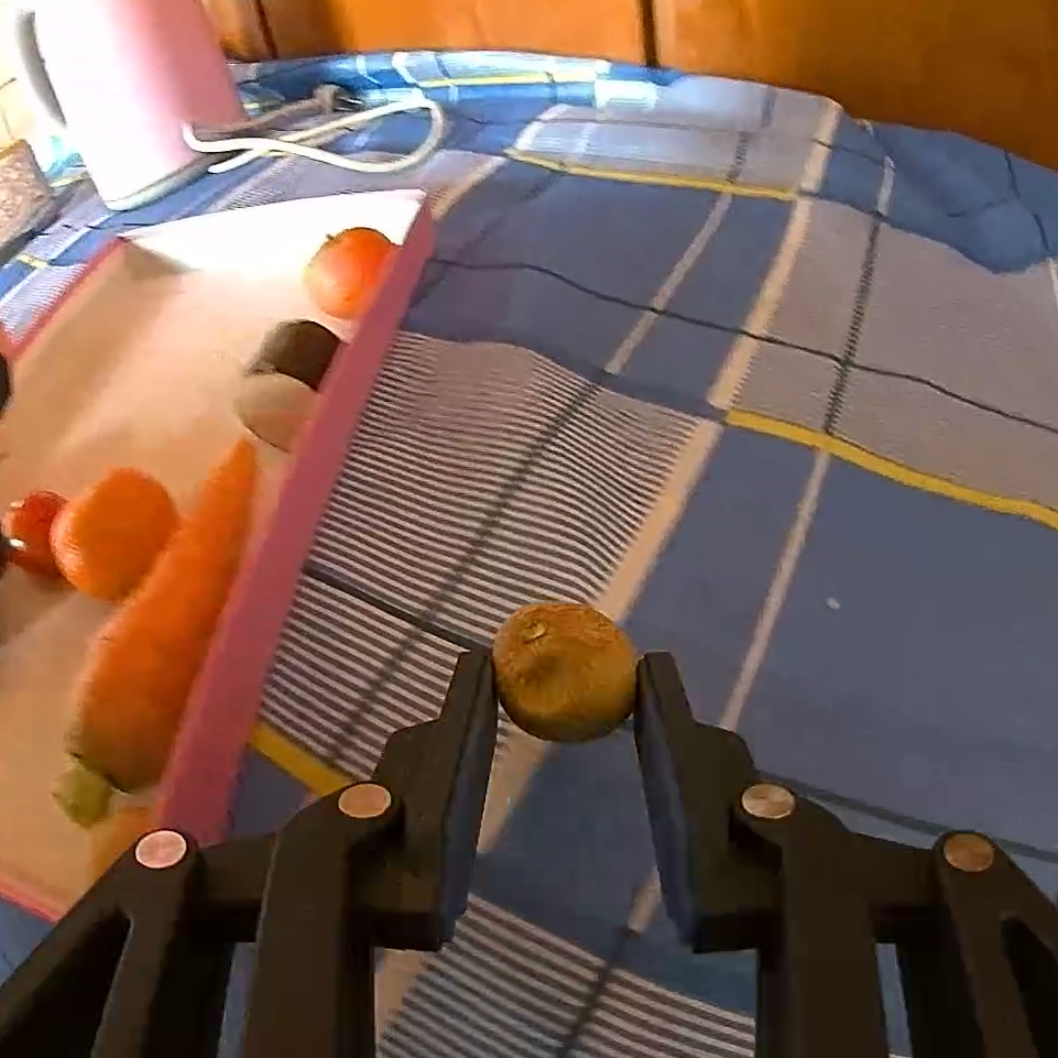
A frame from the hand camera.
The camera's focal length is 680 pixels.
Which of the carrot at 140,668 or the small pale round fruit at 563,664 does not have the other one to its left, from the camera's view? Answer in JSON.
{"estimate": "the carrot"}

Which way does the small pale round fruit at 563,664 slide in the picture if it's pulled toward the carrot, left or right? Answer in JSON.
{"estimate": "left"}

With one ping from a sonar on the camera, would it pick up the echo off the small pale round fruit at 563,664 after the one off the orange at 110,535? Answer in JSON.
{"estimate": "no"}

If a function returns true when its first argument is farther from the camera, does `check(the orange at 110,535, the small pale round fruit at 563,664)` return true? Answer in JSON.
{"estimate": "yes"}

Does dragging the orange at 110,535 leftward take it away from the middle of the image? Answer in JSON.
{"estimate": "yes"}

